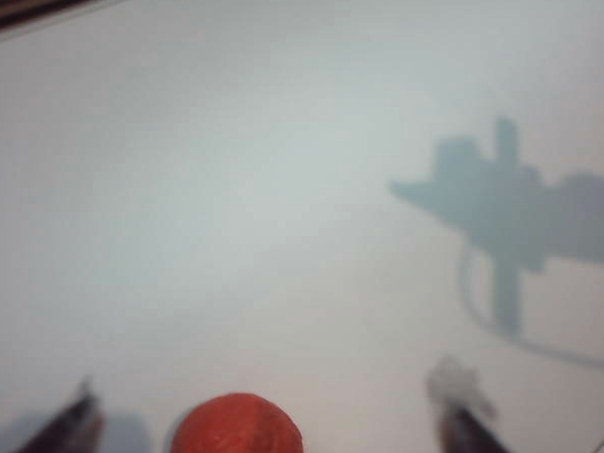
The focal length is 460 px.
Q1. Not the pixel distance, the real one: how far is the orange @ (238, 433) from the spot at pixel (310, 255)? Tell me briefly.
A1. Close to 152 millimetres.

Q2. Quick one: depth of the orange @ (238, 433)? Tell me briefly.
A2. 233 millimetres.

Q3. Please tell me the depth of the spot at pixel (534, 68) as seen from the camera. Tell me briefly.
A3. Close to 484 millimetres.

